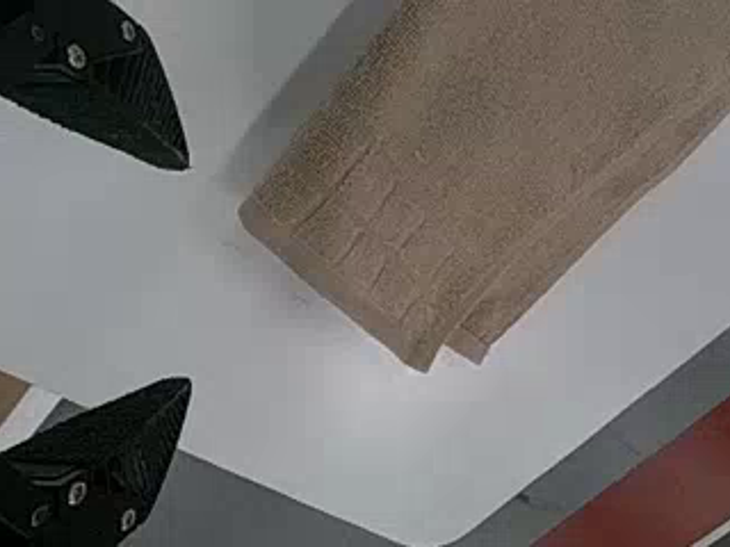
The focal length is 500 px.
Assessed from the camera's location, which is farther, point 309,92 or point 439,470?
point 439,470

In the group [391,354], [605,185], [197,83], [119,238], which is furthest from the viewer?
[391,354]

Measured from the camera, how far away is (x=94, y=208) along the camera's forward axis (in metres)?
0.238

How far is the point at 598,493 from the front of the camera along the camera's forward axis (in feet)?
6.259

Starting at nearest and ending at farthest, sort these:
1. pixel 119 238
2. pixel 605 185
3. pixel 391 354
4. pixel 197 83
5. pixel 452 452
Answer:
pixel 197 83
pixel 119 238
pixel 605 185
pixel 391 354
pixel 452 452

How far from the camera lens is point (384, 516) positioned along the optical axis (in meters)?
0.391

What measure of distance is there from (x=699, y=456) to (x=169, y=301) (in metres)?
2.301

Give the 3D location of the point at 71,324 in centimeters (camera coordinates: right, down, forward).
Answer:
(-15.6, 2.7, 26.6)

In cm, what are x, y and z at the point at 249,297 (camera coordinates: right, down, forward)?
(-6.4, 1.3, 27.7)

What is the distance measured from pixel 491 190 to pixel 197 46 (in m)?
0.158

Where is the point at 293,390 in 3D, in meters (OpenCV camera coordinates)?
(-0.045, 0.074, 0.314)

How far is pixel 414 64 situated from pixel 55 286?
209mm

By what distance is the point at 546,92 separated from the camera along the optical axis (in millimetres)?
243

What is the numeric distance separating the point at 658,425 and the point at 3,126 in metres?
2.060

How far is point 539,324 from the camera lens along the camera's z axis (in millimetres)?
325

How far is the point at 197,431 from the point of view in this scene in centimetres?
31.6

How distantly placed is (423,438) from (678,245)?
0.710 ft

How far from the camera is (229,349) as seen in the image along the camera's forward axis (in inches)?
11.45

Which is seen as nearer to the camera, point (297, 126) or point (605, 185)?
point (297, 126)

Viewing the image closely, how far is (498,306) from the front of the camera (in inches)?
11.85

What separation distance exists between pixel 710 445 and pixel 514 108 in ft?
7.320

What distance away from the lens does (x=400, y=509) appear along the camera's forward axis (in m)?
0.391

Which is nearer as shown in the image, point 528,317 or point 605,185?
point 605,185
